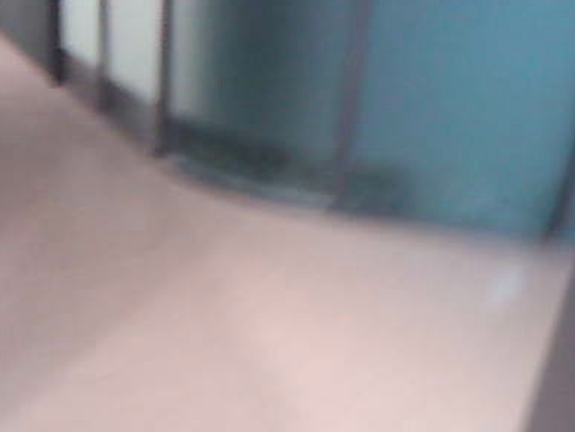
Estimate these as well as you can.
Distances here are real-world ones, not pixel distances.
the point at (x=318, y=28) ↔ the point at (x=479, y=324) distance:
131 centimeters.
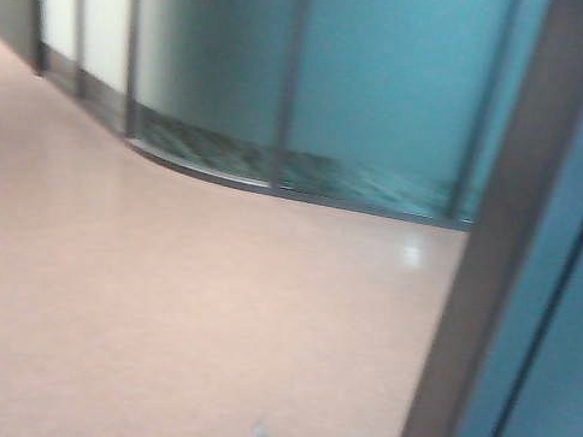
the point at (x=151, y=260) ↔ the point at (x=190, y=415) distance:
77 centimeters.
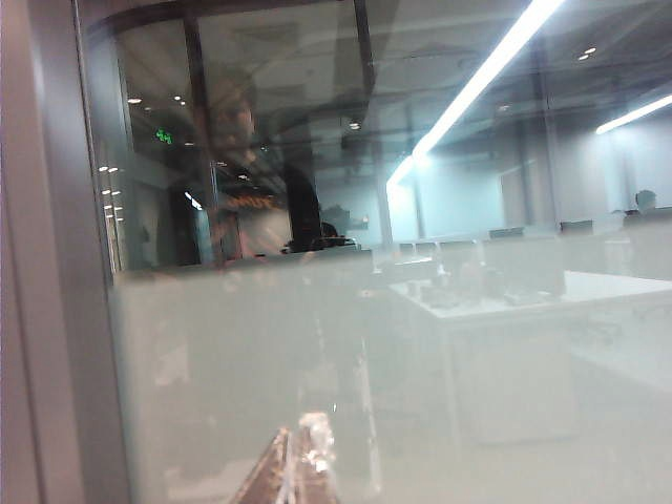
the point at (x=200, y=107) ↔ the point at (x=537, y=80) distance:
194 centimeters.
